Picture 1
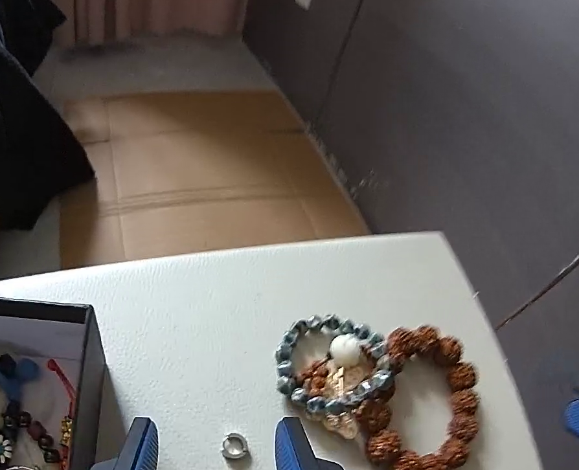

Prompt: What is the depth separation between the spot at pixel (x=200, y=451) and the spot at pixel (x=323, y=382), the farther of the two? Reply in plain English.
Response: Looks like 3.2 centimeters.

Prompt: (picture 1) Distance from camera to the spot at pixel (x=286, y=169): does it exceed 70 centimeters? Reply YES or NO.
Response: YES

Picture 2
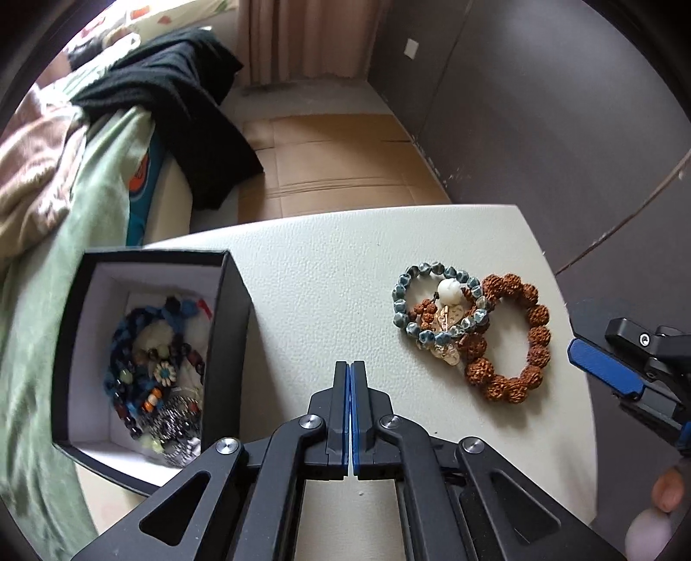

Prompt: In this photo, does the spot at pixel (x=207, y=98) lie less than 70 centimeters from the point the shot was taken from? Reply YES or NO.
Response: YES

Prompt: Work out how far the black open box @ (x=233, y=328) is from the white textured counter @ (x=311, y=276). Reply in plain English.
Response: Roughly 6.5 centimeters.

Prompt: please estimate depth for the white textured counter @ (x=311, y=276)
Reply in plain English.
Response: About 17.0 centimeters.

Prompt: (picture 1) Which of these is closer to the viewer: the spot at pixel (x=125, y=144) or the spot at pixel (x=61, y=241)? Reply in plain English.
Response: The nearer one is the spot at pixel (x=61, y=241).

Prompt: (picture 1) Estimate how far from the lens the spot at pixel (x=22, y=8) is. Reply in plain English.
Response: That's 66.3 centimeters.

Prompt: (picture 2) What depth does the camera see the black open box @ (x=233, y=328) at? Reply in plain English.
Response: Close to 12.2 centimeters.

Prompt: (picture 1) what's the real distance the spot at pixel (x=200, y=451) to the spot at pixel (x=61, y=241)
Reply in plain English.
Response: It comes to 68.6 centimeters.

